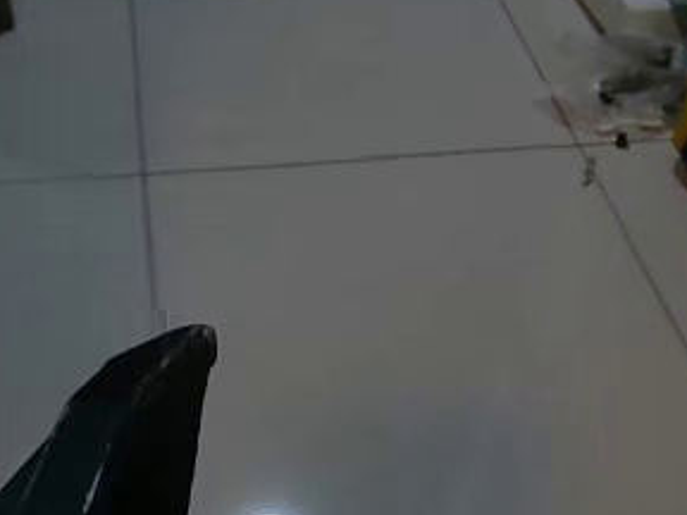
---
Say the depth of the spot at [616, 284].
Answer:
1.09 m.
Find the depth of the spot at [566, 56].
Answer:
1.38 m.
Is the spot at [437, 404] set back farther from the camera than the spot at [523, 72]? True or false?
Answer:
False.
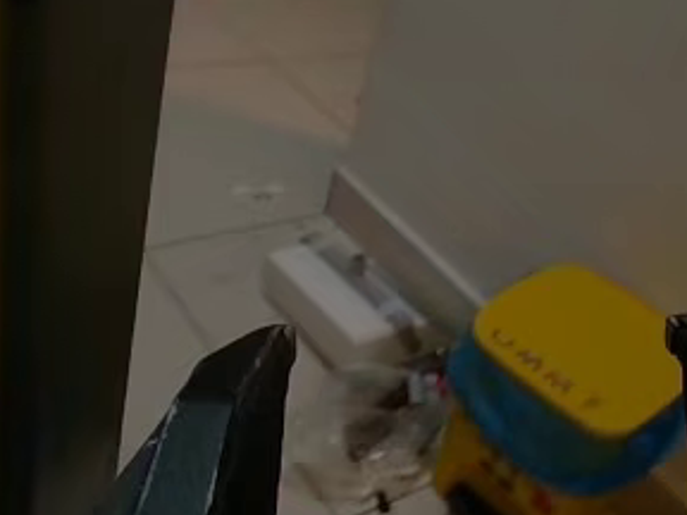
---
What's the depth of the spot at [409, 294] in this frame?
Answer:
1.50 m.
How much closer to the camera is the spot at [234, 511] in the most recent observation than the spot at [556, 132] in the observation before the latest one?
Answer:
1.18 m.
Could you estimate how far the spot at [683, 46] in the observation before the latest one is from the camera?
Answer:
1.30 m.
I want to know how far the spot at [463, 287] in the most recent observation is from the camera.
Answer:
1.40 m.
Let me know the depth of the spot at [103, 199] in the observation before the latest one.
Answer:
1.11 m.
